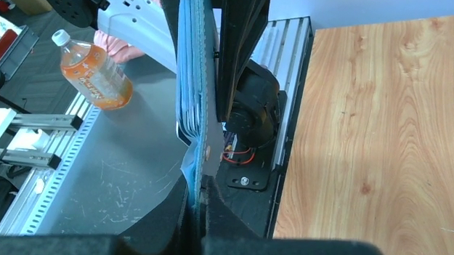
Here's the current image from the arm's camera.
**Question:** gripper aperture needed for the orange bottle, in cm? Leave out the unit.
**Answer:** 10.0

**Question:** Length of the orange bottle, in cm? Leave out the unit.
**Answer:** 20.3

